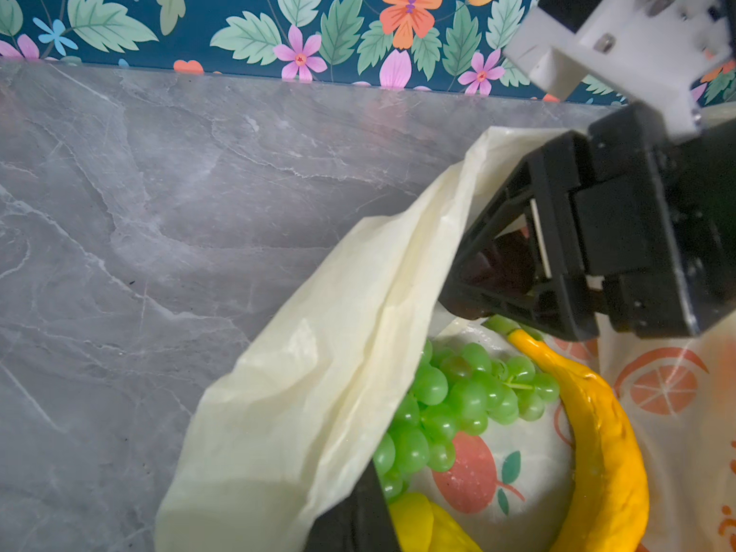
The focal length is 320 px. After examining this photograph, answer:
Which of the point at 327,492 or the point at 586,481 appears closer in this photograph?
the point at 327,492

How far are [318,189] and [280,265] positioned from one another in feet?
0.28

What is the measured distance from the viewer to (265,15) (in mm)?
350

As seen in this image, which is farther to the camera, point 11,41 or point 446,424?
point 11,41

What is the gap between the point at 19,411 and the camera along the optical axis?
0.540ft

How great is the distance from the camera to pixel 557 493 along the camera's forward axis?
0.631 feet

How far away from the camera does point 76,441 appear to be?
16.3cm

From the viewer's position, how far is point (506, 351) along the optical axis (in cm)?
21.1

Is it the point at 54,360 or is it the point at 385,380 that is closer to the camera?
the point at 385,380

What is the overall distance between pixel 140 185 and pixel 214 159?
0.06 meters

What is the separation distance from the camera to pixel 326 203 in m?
0.28

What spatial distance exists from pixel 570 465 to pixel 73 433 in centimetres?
28.6

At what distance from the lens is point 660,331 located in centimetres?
10.3

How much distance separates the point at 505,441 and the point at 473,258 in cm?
12.3

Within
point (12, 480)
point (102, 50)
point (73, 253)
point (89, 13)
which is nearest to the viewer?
point (12, 480)

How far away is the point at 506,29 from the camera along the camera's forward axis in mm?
411

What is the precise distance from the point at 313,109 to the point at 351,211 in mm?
142

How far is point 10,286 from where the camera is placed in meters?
0.20

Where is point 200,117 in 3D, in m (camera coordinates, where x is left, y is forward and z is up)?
(0.165, 0.312, 0.146)

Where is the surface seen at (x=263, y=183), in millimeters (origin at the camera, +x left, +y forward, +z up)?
(94, 282, 77)

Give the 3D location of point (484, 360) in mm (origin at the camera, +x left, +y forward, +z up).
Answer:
(-66, 186, -45)

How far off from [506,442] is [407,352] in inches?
6.32

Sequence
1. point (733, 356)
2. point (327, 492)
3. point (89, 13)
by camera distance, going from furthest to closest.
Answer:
point (89, 13)
point (733, 356)
point (327, 492)
